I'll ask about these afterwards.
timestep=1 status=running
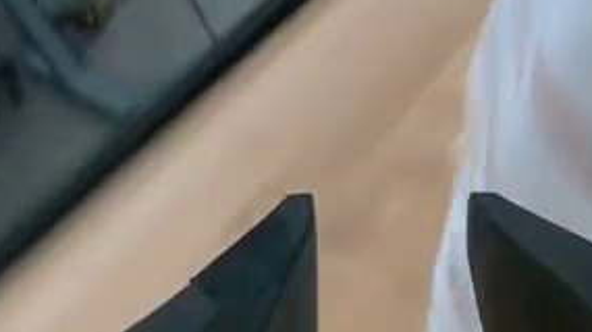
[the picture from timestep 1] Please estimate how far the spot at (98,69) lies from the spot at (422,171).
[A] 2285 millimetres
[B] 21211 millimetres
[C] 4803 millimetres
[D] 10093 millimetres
A
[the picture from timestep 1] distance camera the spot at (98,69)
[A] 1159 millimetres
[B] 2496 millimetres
B
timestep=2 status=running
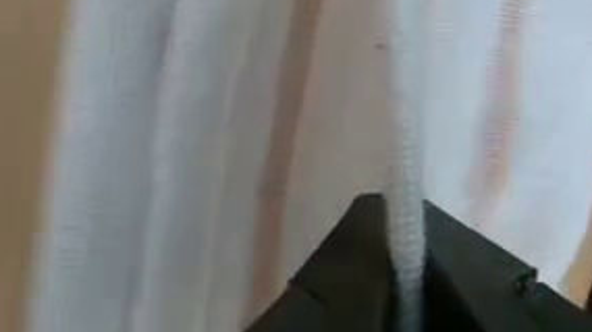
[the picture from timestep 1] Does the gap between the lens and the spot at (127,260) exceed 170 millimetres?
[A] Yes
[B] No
A
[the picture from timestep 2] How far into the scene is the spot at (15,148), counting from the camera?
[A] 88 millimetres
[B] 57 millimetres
A
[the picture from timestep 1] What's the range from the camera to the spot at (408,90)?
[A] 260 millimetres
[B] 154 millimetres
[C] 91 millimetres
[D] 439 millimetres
D
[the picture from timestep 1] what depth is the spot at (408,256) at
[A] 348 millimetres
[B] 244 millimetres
A
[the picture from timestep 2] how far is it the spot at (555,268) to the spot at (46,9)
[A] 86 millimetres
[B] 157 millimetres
B
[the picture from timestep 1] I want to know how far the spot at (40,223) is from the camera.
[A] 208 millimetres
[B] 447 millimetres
B
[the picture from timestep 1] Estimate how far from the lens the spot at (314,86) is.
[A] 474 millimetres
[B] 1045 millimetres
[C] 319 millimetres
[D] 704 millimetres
A
